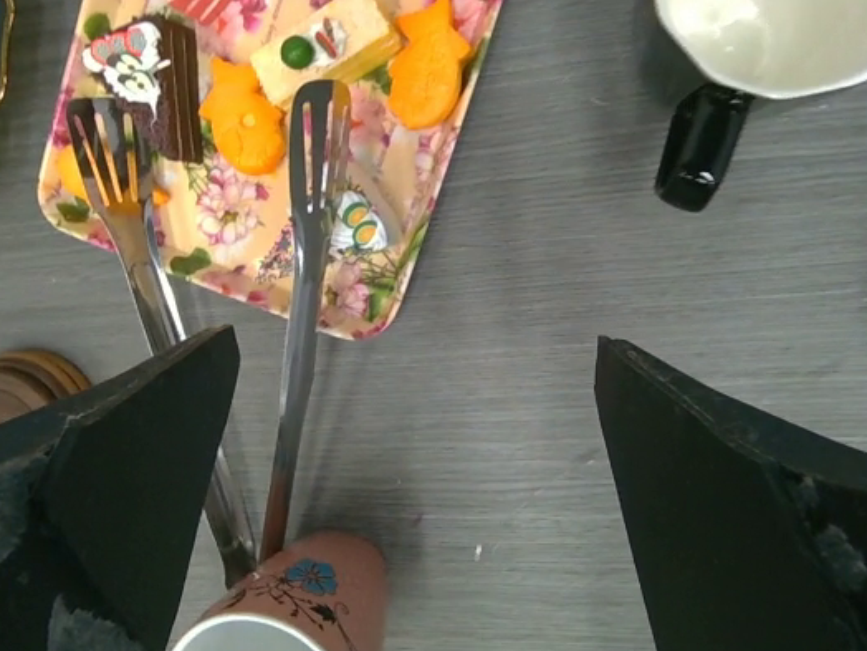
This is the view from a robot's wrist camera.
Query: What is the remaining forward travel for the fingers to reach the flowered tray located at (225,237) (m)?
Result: 0.151 m
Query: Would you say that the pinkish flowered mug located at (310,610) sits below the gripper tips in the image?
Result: Yes
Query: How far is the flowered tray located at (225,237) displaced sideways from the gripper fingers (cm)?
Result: Left: 10.3 cm
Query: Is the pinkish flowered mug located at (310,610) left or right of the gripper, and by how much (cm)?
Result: Left: 4.2 cm
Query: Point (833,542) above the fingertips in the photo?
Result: No
